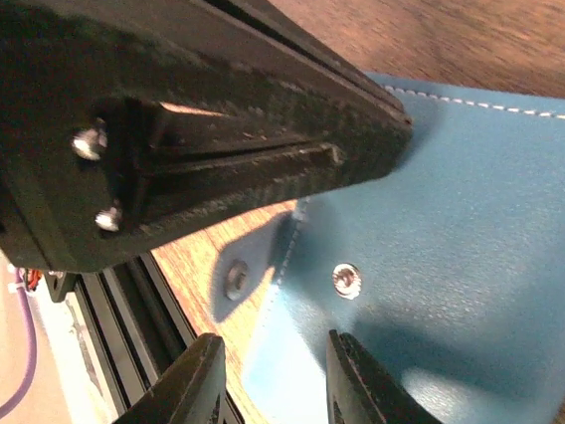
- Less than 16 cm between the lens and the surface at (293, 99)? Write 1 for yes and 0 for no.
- 1
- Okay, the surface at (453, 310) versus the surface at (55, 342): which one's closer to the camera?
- That's the surface at (453, 310).
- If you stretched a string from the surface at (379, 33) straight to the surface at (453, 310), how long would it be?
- 8.2 cm
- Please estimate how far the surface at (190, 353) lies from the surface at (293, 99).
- Just about 5.4 cm.
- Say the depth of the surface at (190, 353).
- Maybe 7.9 cm.
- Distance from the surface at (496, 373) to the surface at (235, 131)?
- It's about 8.0 cm.
